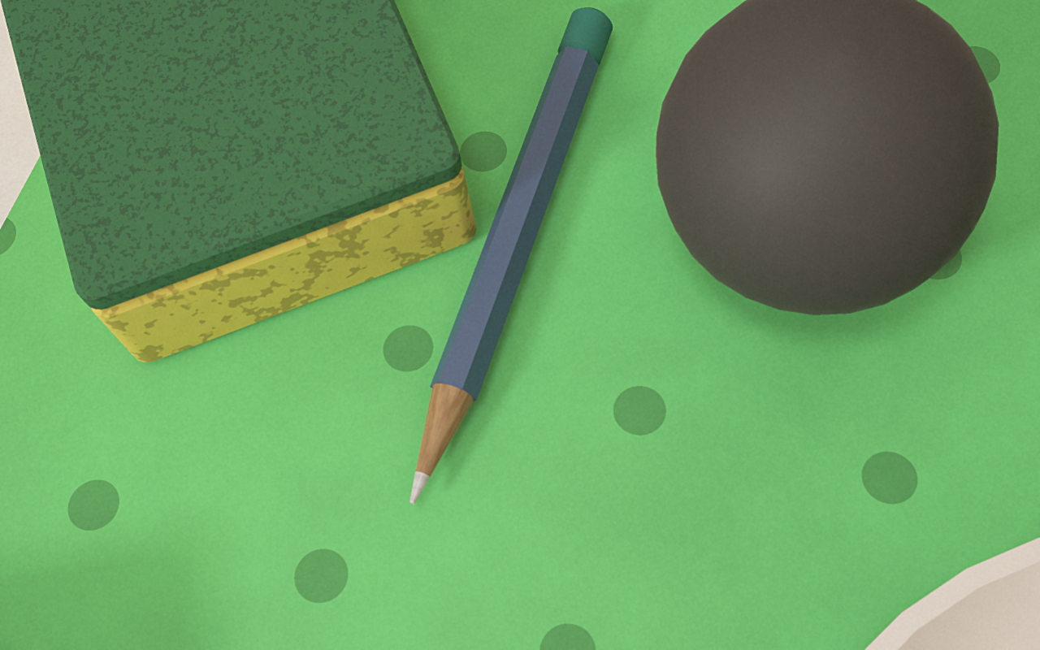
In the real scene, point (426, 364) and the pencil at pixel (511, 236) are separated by three centimetres, point to point.
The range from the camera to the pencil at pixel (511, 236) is twenty-three centimetres.
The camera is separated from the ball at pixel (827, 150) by nineteen centimetres.
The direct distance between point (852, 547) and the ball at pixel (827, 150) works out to seven centimetres.
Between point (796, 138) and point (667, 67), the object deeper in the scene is point (667, 67).
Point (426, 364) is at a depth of twenty-three centimetres.
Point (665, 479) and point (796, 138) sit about seven centimetres from each other.
